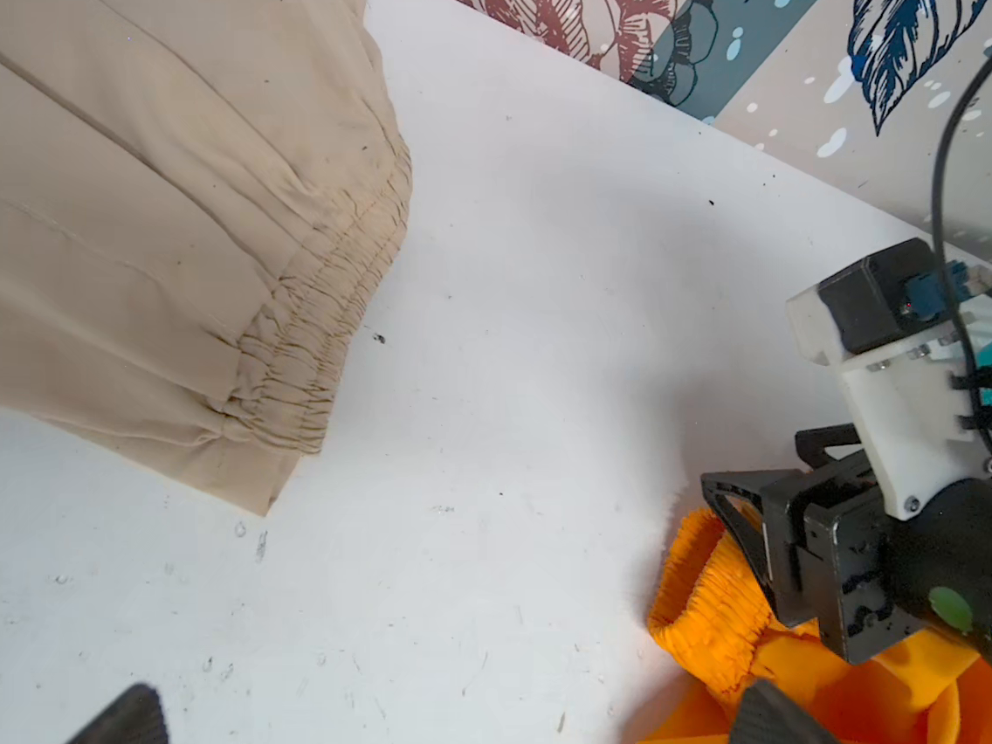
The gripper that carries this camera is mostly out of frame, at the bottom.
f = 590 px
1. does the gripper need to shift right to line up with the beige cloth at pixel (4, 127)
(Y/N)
N
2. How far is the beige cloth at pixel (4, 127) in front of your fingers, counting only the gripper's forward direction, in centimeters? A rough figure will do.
Roughly 15 cm.
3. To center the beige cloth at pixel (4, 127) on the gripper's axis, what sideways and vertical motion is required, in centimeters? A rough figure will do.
15 cm left, 7 cm up.
